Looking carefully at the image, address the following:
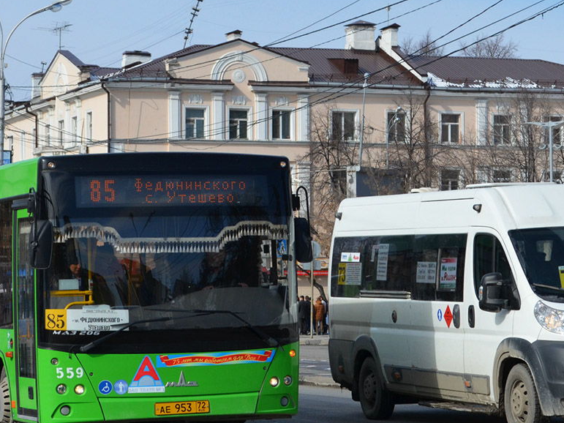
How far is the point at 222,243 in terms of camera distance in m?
12.1

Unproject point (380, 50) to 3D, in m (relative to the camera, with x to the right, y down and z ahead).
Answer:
(5.38, -8.81, 69.20)

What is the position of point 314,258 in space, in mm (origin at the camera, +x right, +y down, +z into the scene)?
(338, 495, 13248)

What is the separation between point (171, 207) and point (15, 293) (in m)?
1.85

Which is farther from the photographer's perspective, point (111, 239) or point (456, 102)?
point (456, 102)

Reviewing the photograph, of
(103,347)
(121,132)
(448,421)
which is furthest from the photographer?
(121,132)

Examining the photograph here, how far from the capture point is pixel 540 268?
12273 millimetres

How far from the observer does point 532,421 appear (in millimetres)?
11967

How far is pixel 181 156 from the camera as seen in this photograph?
12.2 metres

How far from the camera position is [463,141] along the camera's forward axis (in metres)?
65.0

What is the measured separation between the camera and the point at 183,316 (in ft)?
39.0

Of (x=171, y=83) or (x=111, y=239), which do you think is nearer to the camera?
(x=111, y=239)

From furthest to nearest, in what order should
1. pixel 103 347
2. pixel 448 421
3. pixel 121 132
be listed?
pixel 121 132, pixel 448 421, pixel 103 347

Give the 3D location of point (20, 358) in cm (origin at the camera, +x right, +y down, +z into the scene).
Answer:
(-254, 143, 1233)

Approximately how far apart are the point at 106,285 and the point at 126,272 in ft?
0.73

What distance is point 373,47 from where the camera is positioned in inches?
2727

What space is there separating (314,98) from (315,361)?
33.8 meters

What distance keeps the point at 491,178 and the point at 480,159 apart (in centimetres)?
271

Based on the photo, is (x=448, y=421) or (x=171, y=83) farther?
(x=171, y=83)

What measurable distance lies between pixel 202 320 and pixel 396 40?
57950mm

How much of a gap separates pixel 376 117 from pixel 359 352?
163ft

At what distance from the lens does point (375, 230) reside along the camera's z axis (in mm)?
15663

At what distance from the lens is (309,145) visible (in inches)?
2477
